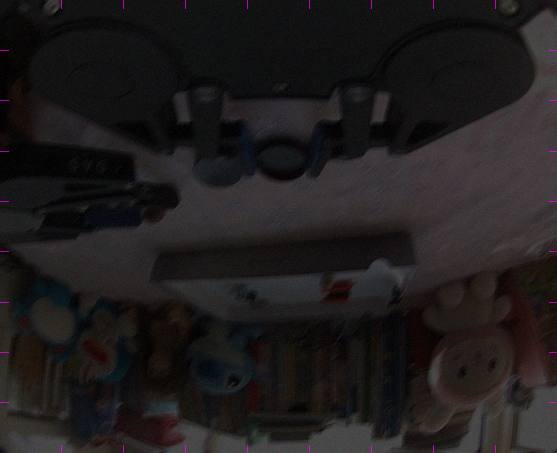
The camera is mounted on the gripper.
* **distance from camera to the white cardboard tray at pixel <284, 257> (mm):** 258
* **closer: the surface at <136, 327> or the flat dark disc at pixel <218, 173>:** flat dark disc at pixel <218, 173>
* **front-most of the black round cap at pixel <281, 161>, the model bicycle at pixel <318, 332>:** black round cap
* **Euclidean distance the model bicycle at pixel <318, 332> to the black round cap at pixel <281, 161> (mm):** 475
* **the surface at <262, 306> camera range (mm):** 441
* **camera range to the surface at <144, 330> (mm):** 528
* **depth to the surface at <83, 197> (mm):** 112
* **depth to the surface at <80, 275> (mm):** 411
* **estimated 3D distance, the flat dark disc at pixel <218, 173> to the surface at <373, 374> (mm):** 517
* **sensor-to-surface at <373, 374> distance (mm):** 473
